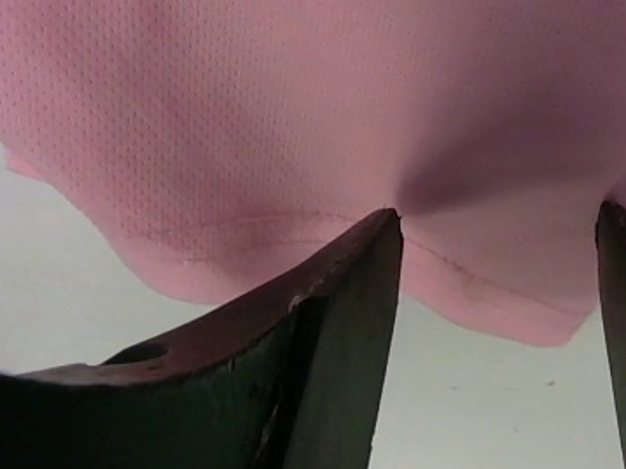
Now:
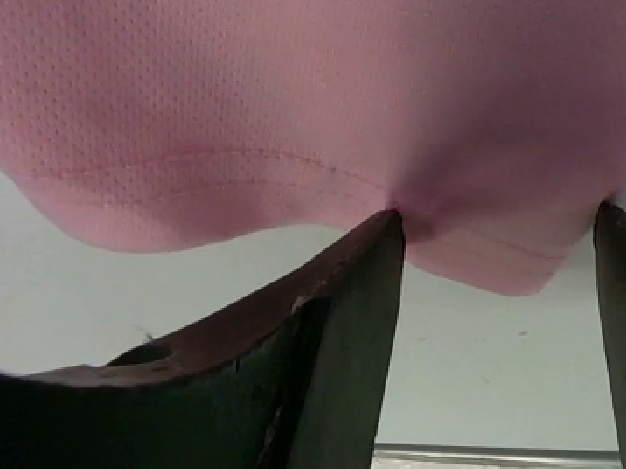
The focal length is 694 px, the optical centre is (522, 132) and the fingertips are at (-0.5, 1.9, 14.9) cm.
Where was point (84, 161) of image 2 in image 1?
[170, 224]
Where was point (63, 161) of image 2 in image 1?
[153, 224]
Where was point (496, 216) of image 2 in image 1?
[519, 267]
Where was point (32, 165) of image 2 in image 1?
[127, 227]
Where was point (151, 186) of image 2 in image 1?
[223, 245]
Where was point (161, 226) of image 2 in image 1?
[230, 280]
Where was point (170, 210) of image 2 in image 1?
[238, 266]
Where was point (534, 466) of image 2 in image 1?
out of view
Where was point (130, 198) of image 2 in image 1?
[205, 256]
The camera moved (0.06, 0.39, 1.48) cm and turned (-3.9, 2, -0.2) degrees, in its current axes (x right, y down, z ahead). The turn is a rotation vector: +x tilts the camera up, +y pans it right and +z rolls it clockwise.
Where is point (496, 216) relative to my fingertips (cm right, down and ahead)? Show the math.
Same point in image 1: (519, 267)
Lens distortion: small
Corrected for the turn = (519, 267) rotated by (3.9, -2, 0.2) degrees = (495, 219)
Parallax in y = 219 - 216 = 3 px, too small to triangulate
Depth by eye: about 14.8 cm
Right of the camera = (x - centre x) * depth / focal length = (496 - 522) * 14.8 / 694 = -0.6 cm
Down from the camera = (y - centre y) * depth / focal length = (216 - 132) * 14.8 / 694 = 1.8 cm
Offset = (right, down, depth) - fingertips = (-0.6, 1.8, 14.8) - (-0.5, 1.9, 14.9) = (-0.1, -0.1, -0.1) cm
Would the fingertips close on that exact spot? yes
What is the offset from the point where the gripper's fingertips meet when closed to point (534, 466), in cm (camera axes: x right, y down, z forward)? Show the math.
Same point in image 1: out of view, so can't triangulate
Depth by eye: about 24.4 cm
Right of the camera = (x - centre x) * depth / focal length = (534 - 522) * 24.4 / 694 = 0.4 cm
Down from the camera = (y - centre y) * depth / focal length = (466 - 132) * 24.4 / 694 = 11.7 cm
Offset = (right, down, depth) - fingertips = (0.4, 11.7, 24.4) - (-0.5, 1.9, 14.9) = (0.9, 9.8, 9.5) cm
Would the fingertips close on that exact spot? no
